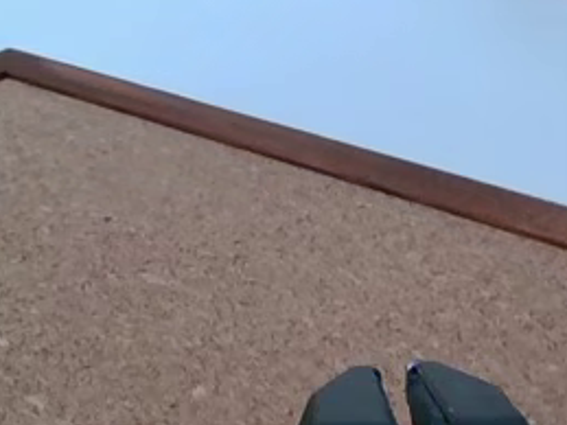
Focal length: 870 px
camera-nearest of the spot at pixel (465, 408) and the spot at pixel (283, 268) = The spot at pixel (465, 408).
